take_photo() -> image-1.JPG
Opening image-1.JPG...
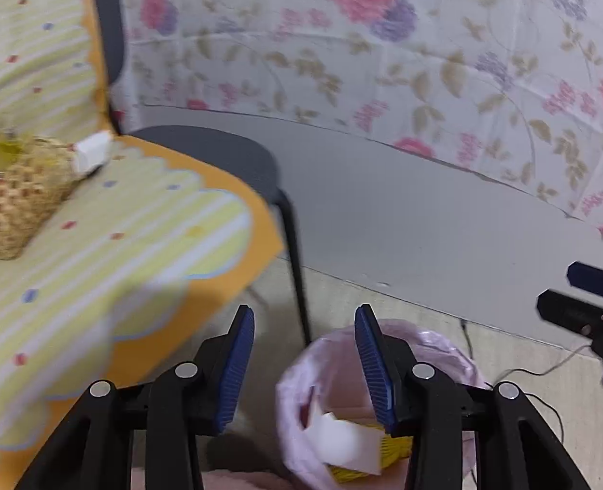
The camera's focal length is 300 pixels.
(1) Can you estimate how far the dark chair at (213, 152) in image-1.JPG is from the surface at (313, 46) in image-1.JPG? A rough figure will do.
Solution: 0.30 m
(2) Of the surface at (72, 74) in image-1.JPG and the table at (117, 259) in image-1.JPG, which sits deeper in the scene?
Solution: The surface at (72, 74) in image-1.JPG
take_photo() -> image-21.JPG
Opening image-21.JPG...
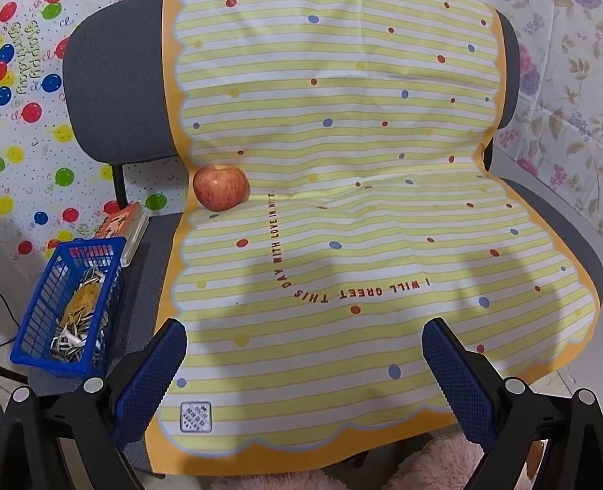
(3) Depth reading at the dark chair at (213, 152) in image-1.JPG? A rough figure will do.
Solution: 0.33 m
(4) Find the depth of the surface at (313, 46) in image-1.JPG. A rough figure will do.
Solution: 0.45 m
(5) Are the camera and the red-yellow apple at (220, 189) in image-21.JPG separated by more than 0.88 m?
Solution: No
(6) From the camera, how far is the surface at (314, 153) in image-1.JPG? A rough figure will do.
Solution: 0.60 m
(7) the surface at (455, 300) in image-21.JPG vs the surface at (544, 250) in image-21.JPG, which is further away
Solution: The surface at (544, 250) in image-21.JPG
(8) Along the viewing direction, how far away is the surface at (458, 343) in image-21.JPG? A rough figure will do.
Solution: 0.09 m
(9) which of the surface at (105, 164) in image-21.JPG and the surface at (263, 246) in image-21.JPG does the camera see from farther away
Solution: The surface at (105, 164) in image-21.JPG
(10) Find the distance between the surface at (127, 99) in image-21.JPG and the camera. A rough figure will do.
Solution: 0.34 m
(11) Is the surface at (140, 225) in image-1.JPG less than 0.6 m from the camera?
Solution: Yes
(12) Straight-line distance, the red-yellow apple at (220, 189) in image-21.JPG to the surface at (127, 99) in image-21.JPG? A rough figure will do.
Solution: 0.20 m
